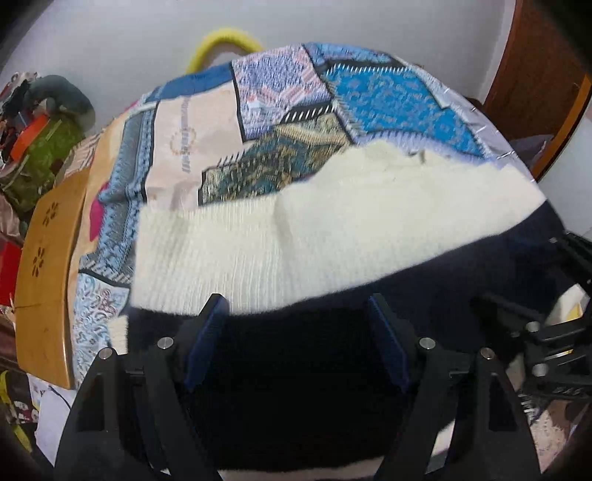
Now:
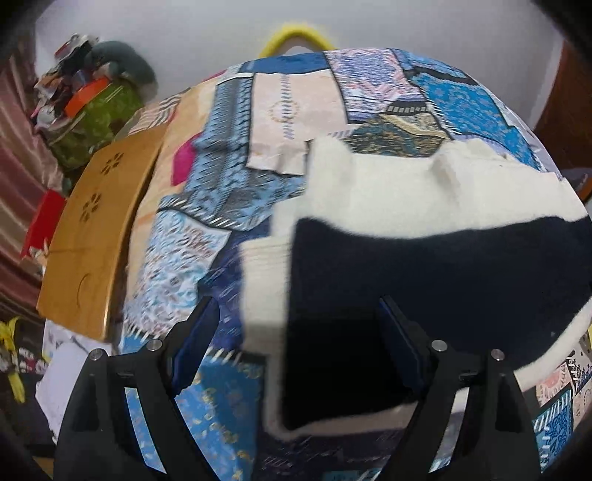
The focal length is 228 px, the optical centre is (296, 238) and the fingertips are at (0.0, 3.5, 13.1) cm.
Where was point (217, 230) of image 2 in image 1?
[120, 288]
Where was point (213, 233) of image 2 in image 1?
[117, 291]
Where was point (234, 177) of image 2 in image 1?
[134, 227]
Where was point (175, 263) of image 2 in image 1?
[91, 324]
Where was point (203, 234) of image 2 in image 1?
[110, 293]
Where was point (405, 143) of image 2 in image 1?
[295, 159]
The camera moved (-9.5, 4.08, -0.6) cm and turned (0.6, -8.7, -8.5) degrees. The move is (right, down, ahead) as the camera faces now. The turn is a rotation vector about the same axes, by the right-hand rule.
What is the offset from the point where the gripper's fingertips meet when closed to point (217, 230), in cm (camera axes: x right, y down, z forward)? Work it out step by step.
In image 1: (120, 288)
Lens distortion: too large to triangulate
Depth by eye ≈ 24.3 cm
Right of the camera ≈ -8.8 cm
Down from the camera ≈ -0.9 cm
Offset = (right, down, depth) - fingertips = (-8.8, -0.9, 24.3) - (0.0, 3.5, 13.1) = (-8.8, -4.4, 11.2) cm
Would the fingertips close on that exact spot? no
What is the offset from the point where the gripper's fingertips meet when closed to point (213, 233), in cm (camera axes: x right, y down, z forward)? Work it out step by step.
In image 1: (117, 291)
Lens distortion: too large to triangulate
Depth by eye ≈ 23.8 cm
Right of the camera ≈ -9.1 cm
Down from the camera ≈ -0.5 cm
Offset = (right, down, depth) - fingertips = (-9.1, -0.5, 23.8) - (0.0, 3.5, 13.1) = (-9.1, -4.0, 10.7) cm
Would the fingertips close on that exact spot? no
